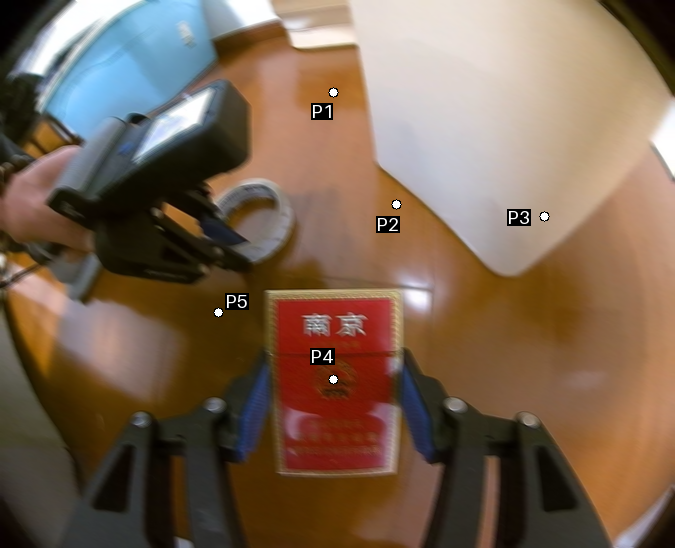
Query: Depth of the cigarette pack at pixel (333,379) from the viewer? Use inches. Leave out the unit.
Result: 4.3
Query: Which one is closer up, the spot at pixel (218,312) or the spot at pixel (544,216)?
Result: spot at pixel (544,216)
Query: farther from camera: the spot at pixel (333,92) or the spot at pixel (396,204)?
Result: spot at pixel (333,92)
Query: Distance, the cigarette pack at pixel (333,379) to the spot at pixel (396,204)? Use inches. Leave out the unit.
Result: 7.3
